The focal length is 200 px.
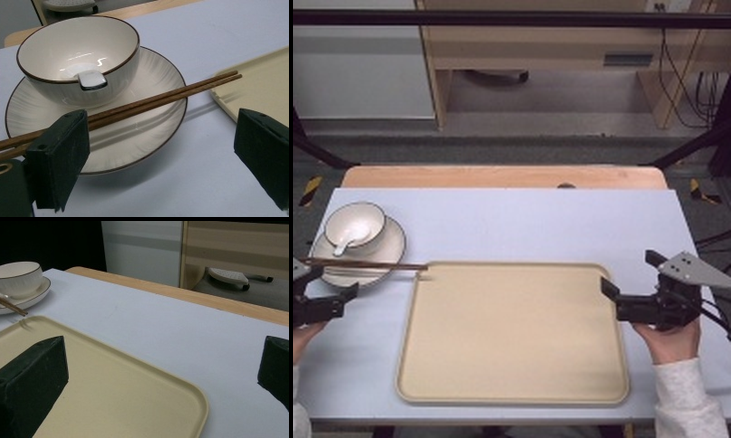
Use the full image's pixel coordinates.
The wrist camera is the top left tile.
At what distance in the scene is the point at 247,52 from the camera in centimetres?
29.7

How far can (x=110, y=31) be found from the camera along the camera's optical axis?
0.730 ft

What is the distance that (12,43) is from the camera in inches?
14.22

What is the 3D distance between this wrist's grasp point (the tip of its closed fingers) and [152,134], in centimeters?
8.2

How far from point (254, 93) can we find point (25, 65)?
0.818 feet

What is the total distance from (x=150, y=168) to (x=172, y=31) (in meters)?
0.25

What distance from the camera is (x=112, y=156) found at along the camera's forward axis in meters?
0.18

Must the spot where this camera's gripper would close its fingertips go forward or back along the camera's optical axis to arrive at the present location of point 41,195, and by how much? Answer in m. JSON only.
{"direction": "back", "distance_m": 0.050}

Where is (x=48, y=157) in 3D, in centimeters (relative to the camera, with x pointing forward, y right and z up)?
(6.1, -3.0, -1.5)

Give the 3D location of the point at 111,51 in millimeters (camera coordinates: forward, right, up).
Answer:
(231, -39, 68)

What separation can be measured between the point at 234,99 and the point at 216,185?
0.352ft

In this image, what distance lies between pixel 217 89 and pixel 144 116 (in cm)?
10.0

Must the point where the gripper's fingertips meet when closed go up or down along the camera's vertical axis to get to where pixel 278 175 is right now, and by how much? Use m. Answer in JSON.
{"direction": "down", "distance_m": 0.017}

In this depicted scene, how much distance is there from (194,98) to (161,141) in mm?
90

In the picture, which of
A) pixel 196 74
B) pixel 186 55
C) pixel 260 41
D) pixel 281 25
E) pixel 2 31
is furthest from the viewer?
pixel 2 31

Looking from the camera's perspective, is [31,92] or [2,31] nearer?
[31,92]

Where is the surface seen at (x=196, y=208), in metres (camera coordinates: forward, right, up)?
(0.159, 0.042, -0.081)

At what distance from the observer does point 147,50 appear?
251 mm

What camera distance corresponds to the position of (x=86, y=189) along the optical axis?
169 mm

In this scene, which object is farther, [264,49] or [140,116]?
[264,49]

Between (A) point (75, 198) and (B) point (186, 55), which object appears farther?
(B) point (186, 55)

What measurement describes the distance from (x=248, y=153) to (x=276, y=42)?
30.9 cm

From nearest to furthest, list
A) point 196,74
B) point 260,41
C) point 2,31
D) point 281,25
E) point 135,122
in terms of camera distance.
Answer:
point 135,122 < point 196,74 < point 260,41 < point 281,25 < point 2,31

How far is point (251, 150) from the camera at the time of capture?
8.2 centimetres

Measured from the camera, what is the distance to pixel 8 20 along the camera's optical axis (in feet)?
3.54

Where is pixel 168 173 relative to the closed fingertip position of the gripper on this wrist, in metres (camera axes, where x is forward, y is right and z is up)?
(0.065, 0.014, -0.051)

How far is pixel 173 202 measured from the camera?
162 mm
